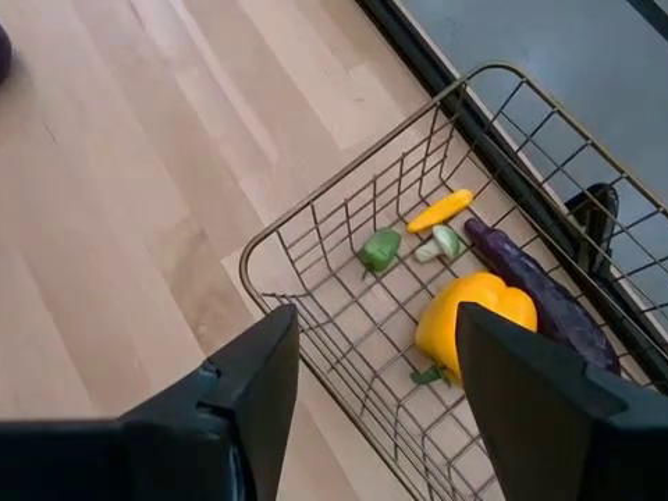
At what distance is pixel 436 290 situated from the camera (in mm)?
375

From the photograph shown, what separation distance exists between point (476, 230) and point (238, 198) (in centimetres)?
20.4

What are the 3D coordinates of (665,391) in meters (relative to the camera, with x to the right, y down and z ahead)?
(0.255, 0.109, 0.347)

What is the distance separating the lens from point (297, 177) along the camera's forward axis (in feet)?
1.316

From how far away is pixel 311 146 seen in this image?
1.343 ft

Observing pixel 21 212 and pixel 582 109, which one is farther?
pixel 582 109

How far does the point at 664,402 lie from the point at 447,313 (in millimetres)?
248

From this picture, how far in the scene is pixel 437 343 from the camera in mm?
303

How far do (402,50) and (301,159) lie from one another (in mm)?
148

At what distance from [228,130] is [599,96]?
135.1 centimetres

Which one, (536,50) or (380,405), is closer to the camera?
(380,405)

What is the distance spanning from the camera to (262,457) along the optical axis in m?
0.073

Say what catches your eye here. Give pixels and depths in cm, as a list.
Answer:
- yellow pepper [444, 319]: 30.5 cm
- purple eggplant [540, 291]: 33.7 cm

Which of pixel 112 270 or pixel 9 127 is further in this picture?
pixel 9 127

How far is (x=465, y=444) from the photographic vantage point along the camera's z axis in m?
0.346

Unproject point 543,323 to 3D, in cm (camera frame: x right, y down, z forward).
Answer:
(15.4, 5.4, 33.2)

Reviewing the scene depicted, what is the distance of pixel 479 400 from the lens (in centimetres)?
9.3

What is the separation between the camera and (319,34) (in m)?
0.442
